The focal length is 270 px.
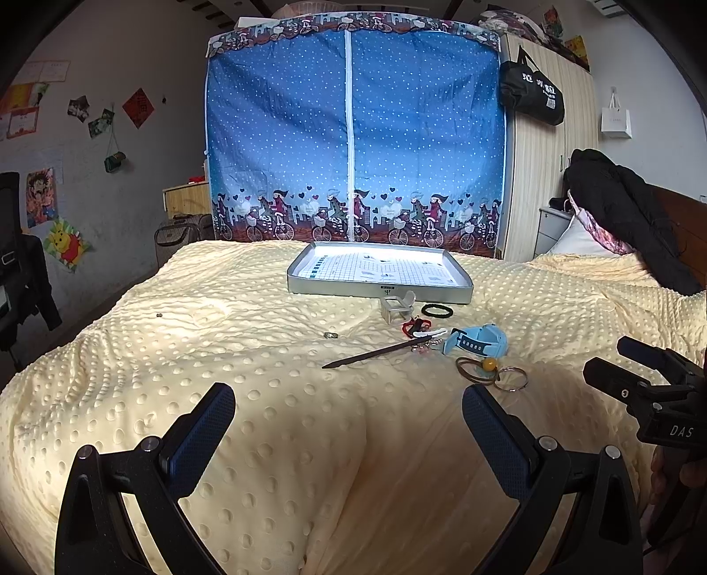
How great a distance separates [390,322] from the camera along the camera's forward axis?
16.38 inches

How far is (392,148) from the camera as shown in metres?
1.073

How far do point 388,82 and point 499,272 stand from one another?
1.028 metres

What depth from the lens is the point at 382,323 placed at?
0.420m

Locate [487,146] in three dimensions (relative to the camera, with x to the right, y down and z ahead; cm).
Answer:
(66.6, -78.4, 102.1)

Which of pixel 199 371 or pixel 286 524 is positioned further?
pixel 199 371

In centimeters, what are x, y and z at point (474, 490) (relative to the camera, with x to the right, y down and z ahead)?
(9.6, 14.0, 15.8)

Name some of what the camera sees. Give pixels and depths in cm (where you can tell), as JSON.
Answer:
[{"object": "blue polka-dot fabric wardrobe", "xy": [354, 133], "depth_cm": 105.5}, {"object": "black tote bag", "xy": [530, 93]}, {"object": "striped wooden cupboard", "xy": [544, 177], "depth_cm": 108.5}, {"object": "pale yellow dimpled blanket", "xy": [274, 434], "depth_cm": 18.7}]

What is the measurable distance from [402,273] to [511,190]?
3.577ft

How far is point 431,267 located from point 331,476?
0.552 m

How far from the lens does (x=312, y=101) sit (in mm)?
992

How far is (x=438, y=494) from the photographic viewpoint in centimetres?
16.3

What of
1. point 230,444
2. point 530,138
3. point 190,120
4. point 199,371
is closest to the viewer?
point 230,444

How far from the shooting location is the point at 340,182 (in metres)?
1.161

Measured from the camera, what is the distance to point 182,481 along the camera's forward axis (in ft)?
0.188

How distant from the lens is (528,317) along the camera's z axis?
42.5 centimetres

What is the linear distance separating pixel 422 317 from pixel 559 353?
23.9 centimetres

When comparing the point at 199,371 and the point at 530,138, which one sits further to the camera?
the point at 530,138
